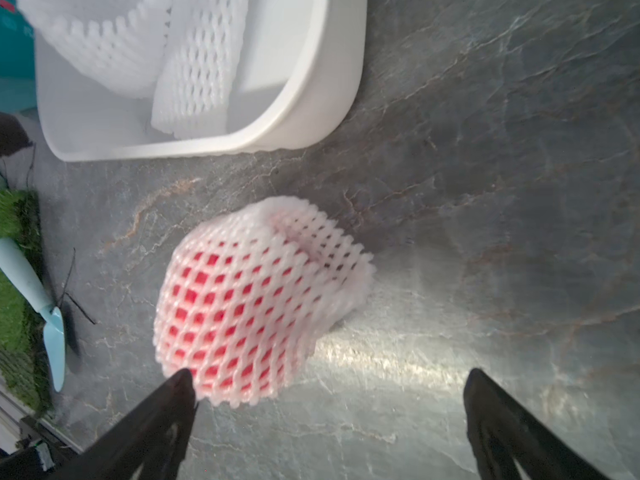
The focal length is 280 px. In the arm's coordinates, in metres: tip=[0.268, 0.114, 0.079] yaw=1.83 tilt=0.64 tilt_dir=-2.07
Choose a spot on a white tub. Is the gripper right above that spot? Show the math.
White tub: at (295, 88)
Where the gripper would land: (388, 320)
Offset right in the image ≈ -0.017 m
Offset up in the image ≈ 0.098 m
Image right, in the arm's axes = (cos(yaw), sin(yaw)) = (cos(1.83), sin(1.83)) = (-0.256, 0.967)
Image up, in the arm's axes = (-sin(yaw), cos(yaw)) = (-0.967, -0.256)
Move = offset right · image right + offset up · image up = -0.017 · (-0.256, 0.967) + 0.098 · (-0.967, -0.256) = (-0.090, -0.042) m
Target = tip + move = (0.268, 0.114) + (-0.090, -0.042) = (0.178, 0.072) m
Distance to move = √((-0.090)² + (-0.042)²) = 0.099 m
Lined up (within 0.02 m)? 0.099 ≥ 0.02, so no
